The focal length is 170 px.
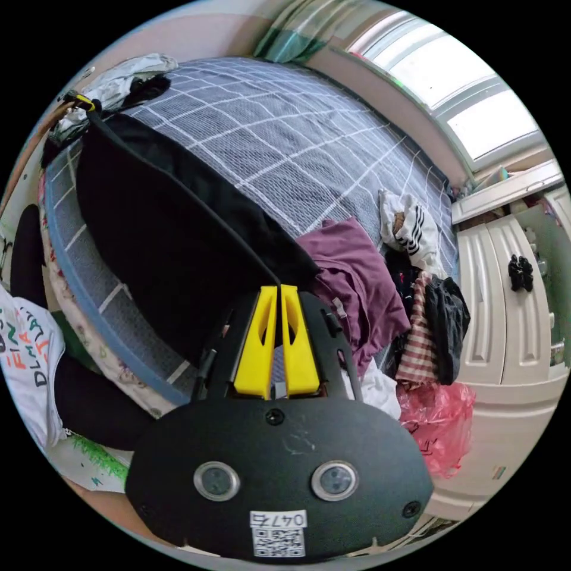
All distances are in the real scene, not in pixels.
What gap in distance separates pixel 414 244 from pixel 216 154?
59.7 centimetres

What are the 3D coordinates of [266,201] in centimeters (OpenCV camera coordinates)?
(-4.7, -20.5, 35.6)

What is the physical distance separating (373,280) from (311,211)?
226 millimetres

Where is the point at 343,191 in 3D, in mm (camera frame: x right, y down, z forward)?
(173, -301, 445)

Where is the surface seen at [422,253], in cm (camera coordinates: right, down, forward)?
(42.3, -11.4, 41.6)

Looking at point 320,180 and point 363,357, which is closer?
point 363,357

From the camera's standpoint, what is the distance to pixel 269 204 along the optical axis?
0.357 m

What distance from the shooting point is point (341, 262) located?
32.8 cm

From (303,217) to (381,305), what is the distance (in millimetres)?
277

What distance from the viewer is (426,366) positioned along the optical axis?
0.341 metres

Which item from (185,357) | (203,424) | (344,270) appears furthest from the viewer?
(344,270)

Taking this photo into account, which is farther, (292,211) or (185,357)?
(292,211)

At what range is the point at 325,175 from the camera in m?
0.437

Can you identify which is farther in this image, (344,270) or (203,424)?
(344,270)

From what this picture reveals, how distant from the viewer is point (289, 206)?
374 mm

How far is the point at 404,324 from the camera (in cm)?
33.8

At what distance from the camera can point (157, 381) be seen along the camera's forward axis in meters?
0.214

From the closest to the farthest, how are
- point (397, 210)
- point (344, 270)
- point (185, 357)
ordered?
point (185, 357)
point (344, 270)
point (397, 210)

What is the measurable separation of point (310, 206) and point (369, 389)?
438mm

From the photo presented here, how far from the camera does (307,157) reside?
16.86 inches

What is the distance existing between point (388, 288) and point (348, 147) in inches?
24.73

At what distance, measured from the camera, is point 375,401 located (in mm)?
260

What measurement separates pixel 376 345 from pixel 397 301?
4.62 inches
